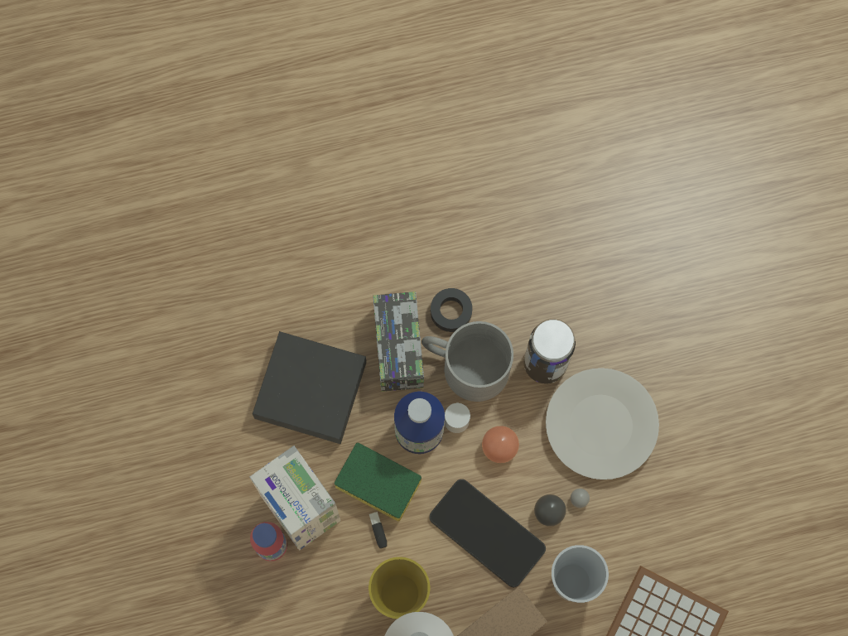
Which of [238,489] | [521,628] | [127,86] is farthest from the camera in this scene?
[127,86]

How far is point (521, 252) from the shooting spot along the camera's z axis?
2345 mm

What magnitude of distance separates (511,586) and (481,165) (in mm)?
598

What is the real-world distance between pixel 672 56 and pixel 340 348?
2.118 feet

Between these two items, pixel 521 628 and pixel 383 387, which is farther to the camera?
pixel 383 387

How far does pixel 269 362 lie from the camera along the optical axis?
226.5 cm

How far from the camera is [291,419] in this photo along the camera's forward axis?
88.41 inches

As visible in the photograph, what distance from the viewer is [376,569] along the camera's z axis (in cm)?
214.3

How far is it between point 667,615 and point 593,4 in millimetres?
888

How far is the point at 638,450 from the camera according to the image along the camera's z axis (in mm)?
2262

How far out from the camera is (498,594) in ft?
7.30

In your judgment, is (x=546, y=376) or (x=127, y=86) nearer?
(x=546, y=376)

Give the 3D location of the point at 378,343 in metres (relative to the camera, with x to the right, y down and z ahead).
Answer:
(-0.062, 0.034, 2.239)

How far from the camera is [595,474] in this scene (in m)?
2.25

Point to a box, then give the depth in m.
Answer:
[398,341], 2.240 m

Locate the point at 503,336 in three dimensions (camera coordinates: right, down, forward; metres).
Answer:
(0.106, 0.025, 2.232)

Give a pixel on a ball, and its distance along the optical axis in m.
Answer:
[550, 510], 2.212 m

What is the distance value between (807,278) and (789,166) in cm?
16.8

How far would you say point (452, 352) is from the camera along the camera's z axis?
90.72 inches
